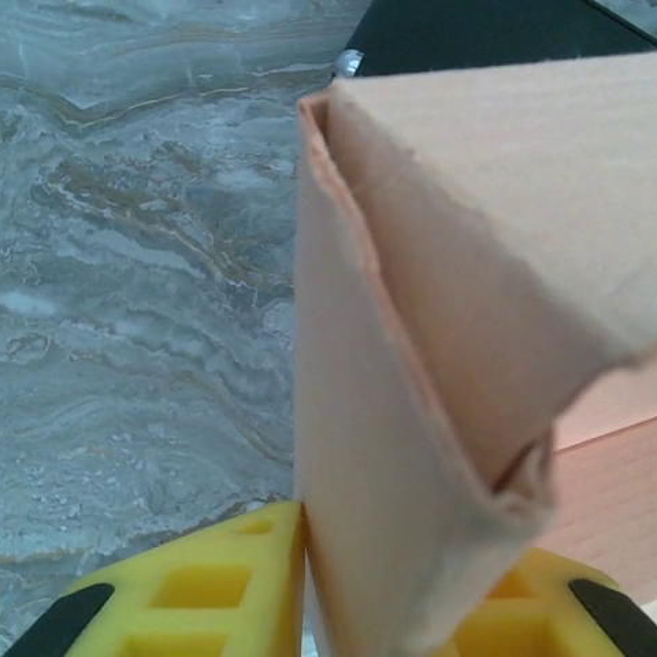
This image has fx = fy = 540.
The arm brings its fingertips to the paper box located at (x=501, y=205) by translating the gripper two centimetres to the right, six centimetres up and two centimetres back.
